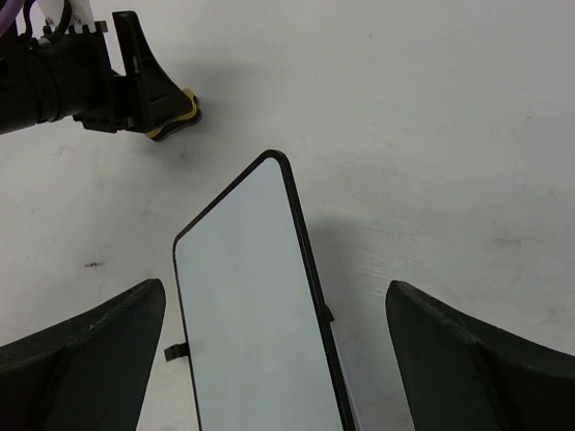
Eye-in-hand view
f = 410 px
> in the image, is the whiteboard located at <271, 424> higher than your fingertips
No.
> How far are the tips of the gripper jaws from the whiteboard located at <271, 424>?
About 6.7in straight-line.
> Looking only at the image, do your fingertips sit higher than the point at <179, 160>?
No.
